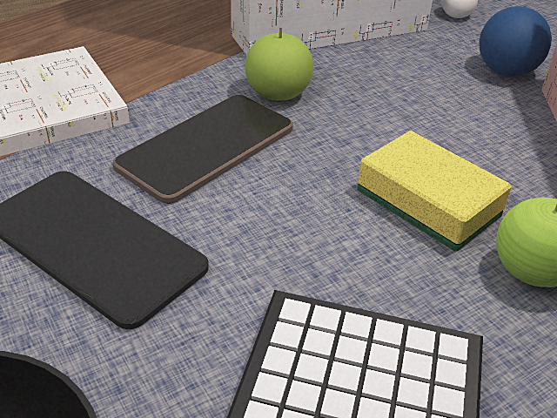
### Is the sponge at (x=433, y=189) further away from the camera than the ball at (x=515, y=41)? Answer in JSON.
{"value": false}

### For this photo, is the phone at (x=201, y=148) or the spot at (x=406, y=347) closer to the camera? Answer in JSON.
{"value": "spot at (x=406, y=347)"}

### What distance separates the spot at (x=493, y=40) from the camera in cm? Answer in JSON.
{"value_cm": 64.3}

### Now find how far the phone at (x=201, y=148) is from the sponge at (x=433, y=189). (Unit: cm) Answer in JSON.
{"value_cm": 18.9}

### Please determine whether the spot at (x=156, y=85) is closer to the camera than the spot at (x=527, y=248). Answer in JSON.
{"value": false}

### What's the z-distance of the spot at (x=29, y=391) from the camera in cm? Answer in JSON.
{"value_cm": 34.2}

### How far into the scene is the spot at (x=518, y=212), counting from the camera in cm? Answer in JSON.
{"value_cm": 44.2}

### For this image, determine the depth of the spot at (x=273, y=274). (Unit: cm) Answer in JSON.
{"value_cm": 45.8}

